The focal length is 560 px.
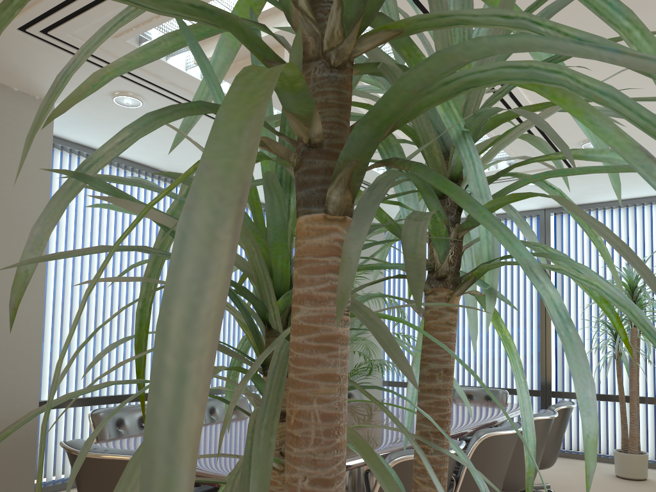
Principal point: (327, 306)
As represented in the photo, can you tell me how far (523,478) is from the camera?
150 inches

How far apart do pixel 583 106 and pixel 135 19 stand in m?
3.18

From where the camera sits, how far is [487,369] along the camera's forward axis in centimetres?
750

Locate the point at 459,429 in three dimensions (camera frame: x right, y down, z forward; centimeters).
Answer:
(88, 83, 381)

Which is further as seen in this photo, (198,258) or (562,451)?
(562,451)

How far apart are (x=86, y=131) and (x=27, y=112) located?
2.43 ft

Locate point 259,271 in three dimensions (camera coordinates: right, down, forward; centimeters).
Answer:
(-7, -3, 57)

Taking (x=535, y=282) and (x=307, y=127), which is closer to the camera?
(x=307, y=127)

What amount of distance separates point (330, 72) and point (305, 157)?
69mm

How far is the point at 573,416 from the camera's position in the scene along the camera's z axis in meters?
6.82

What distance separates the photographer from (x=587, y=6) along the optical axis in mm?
460

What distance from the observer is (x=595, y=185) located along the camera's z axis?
6.01m

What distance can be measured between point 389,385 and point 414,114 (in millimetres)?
7880

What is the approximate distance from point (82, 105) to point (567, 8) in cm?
332

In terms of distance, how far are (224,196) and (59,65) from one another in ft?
13.3

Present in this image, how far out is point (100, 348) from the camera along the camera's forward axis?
535cm

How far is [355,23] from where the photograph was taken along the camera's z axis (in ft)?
1.36

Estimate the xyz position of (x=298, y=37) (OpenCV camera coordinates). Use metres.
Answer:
(-0.02, -0.20, 0.42)

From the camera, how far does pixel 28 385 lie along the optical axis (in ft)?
13.1

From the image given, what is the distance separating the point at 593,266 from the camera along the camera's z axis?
22.3ft

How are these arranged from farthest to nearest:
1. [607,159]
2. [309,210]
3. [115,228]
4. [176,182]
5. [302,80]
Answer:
[115,228] > [607,159] > [309,210] > [176,182] > [302,80]

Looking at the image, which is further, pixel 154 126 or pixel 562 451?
pixel 562 451

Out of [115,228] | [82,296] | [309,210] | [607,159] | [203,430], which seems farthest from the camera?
[115,228]
